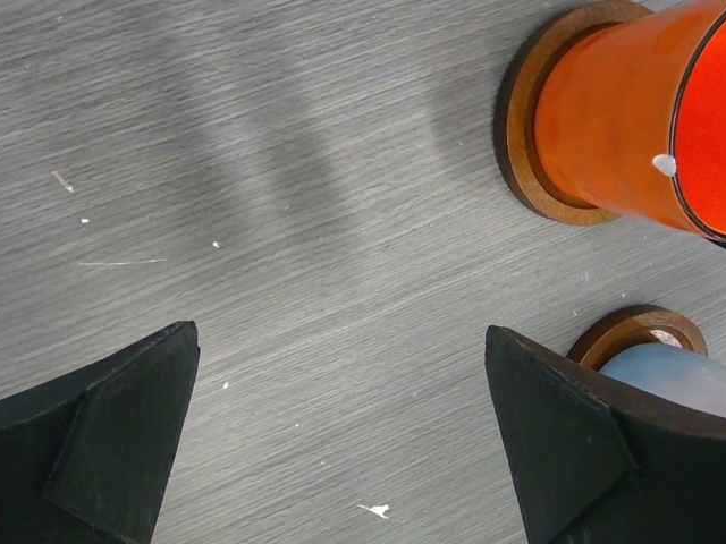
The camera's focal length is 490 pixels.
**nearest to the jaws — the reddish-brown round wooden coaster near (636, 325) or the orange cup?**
orange cup

